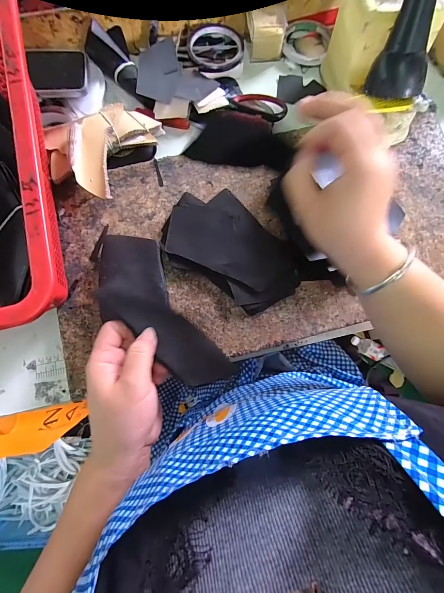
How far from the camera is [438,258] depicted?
390 millimetres

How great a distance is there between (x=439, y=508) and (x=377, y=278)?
0.540 ft

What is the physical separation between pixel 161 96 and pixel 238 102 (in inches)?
4.60

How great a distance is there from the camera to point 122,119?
16.00 inches

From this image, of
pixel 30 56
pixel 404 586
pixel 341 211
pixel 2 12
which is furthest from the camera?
pixel 30 56

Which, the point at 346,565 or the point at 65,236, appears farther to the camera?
the point at 65,236

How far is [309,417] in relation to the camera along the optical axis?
0.183 m

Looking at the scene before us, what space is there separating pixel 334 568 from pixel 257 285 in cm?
26.7

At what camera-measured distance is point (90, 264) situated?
381mm

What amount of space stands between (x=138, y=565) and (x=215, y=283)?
0.279 meters

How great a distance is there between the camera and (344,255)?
0.793ft

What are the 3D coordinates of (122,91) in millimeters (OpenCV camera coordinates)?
(-157, -323, 453)

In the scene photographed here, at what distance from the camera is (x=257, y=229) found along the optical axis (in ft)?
1.242

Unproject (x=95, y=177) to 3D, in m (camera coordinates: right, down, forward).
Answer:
(-0.171, -0.160, 0.387)

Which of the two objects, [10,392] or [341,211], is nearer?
[341,211]

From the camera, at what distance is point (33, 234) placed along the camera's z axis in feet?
0.840

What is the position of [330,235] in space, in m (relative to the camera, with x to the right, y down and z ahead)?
(0.089, -0.050, 0.236)

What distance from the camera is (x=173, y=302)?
0.372 metres

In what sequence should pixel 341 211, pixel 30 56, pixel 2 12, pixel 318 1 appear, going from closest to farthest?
pixel 341 211 < pixel 2 12 < pixel 30 56 < pixel 318 1

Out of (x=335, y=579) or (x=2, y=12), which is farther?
(x=2, y=12)

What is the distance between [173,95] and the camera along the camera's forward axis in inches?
17.17

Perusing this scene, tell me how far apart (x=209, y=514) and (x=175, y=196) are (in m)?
0.360

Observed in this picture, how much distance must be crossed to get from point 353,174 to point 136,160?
331mm
